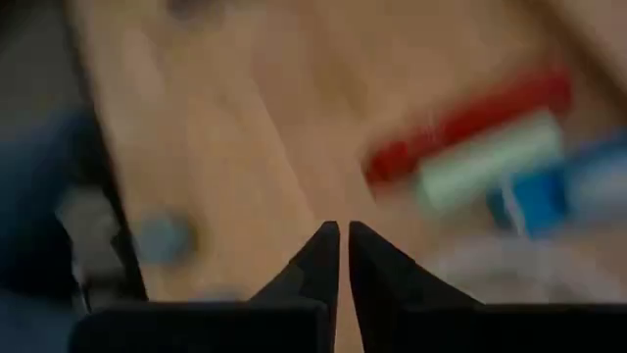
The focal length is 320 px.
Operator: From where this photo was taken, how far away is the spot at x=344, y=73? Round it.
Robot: 0.33 m
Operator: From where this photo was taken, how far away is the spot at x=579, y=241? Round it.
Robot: 0.25 m
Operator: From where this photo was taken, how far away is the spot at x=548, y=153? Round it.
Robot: 0.25 m
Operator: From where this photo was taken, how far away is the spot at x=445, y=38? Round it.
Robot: 0.30 m
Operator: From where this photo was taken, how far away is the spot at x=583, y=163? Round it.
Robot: 0.22 m
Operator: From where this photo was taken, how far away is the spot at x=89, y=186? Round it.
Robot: 0.45 m
